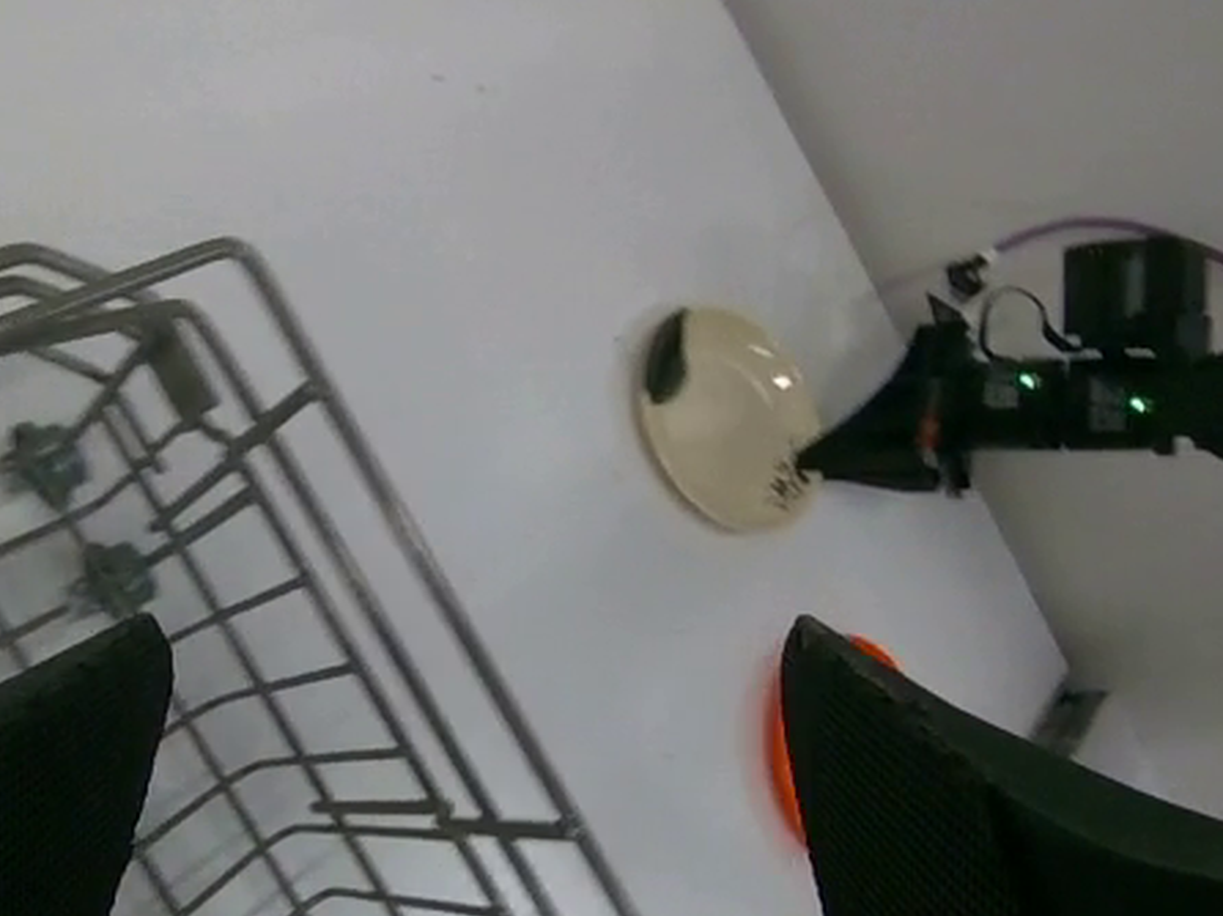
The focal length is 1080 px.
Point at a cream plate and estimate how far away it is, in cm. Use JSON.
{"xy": [725, 407], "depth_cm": 69.8}
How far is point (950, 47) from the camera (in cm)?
75.4
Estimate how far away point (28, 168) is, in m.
0.46
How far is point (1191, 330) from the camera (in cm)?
58.9
